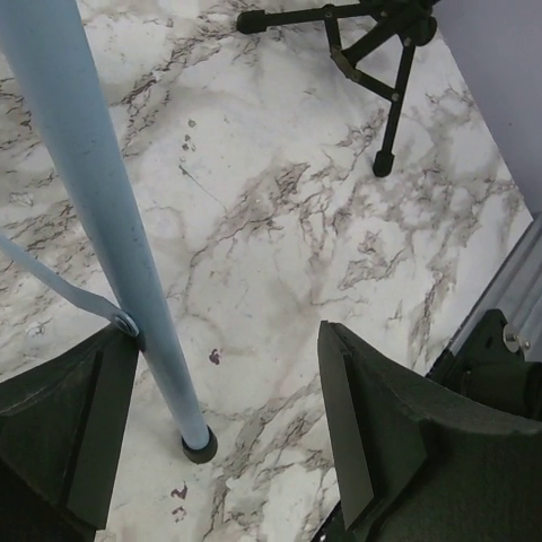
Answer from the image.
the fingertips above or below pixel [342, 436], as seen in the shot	above
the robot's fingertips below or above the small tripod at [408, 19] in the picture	below
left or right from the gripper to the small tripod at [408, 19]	right
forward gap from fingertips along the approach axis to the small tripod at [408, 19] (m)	0.264
